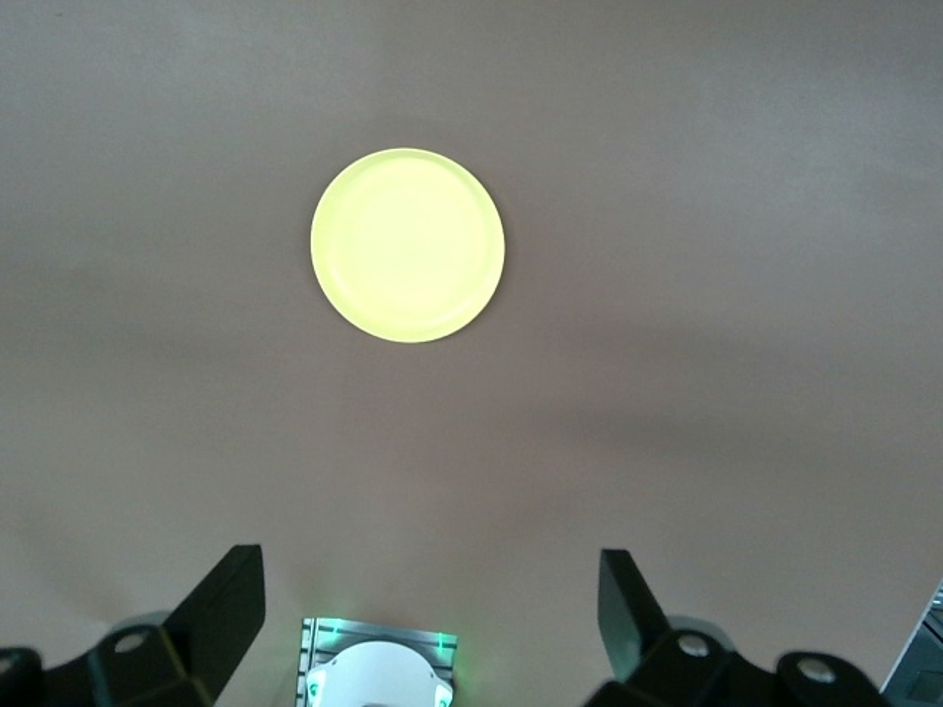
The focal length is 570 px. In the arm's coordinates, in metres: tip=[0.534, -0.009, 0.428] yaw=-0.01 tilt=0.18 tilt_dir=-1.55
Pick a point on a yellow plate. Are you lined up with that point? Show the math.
Yellow plate: at (408, 245)
Where the gripper would land: (457, 289)
Error right in the picture ≈ -0.046 m
Error up in the picture ≈ 0.045 m
Picture right, in the arm's axes = (cos(yaw), sin(yaw)) = (cos(-0.01), sin(-0.01)) = (1.000, -0.010)
Picture up, in the arm's axes = (-sin(yaw), cos(yaw)) = (0.010, 1.000)
Move = error right × picture right + error up × picture up = -0.046 × (1.000, -0.010) + 0.045 × (0.010, 1.000) = (-0.046, 0.045) m
New position = tip + move = (0.534, -0.009) + (-0.046, 0.045) = (0.488, 0.036) m
Distance to move = √((-0.046)² + 0.045²) = 0.064 m
Lined up (within 0.02 m)? 0.064 ≥ 0.02, so no
